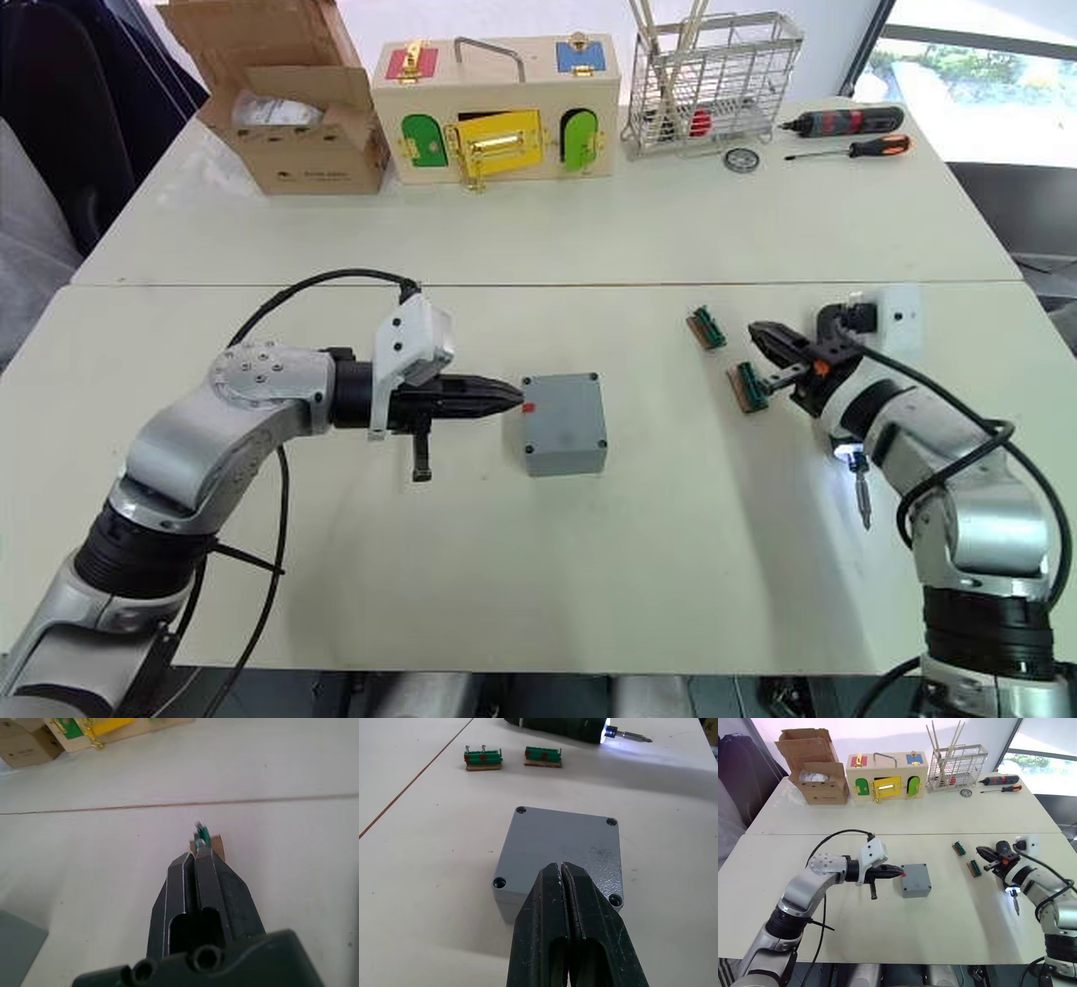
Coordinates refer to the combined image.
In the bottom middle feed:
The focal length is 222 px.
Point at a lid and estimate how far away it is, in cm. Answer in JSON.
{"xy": [563, 845], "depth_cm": 14.2}
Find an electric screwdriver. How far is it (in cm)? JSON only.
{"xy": [561, 726], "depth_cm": 31.8}
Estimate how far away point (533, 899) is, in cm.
7.1
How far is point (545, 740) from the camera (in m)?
0.327
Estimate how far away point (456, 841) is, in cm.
21.1
